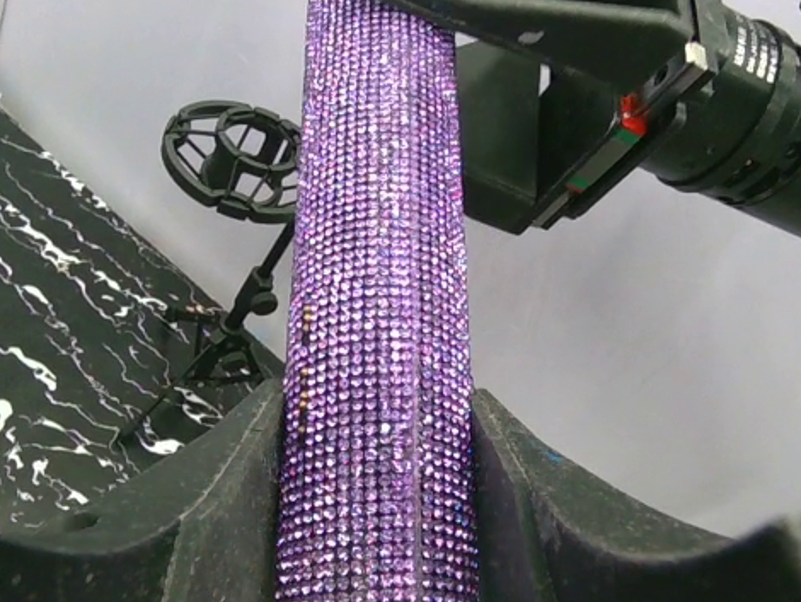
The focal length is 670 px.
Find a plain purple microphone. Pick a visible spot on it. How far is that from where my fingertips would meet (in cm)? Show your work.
Where the fingertips would meet: pixel (377, 402), depth ≈ 14.9 cm
Plain purple microphone: pixel (377, 546), depth ≈ 10.3 cm
Ahead = object depth - fingertip depth = 10.3 - 14.9 = -4.6 cm
Right of the fingertips ≈ 0.0 cm
Down from the fingertips ≈ 1.7 cm
Distance = sqrt(ahead^2 + right^2 + down^2) = sqrt((-4.6)^2 + 0.0^2 + 1.7^2) = 4.9 cm
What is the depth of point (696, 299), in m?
0.556
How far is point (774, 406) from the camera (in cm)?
56.8
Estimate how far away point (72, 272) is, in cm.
64.8
